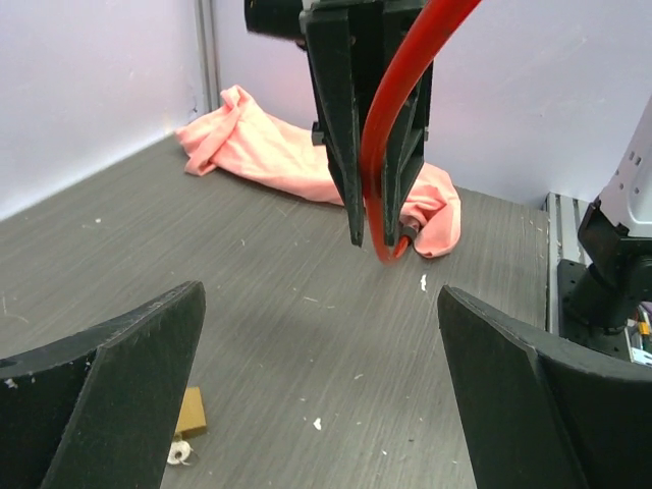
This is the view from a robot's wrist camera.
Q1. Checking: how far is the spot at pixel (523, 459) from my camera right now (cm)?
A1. Maybe 8.7 cm.

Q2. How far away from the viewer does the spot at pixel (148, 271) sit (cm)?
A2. About 49.1 cm from the camera.

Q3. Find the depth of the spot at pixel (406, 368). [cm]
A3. It's 41.4 cm away.

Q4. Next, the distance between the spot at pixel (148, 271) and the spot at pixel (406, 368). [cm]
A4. Close to 32.7 cm.

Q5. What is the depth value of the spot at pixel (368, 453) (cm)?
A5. The camera is 34.3 cm from the spot at pixel (368, 453).

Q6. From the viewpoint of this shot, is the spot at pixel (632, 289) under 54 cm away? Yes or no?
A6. Yes.

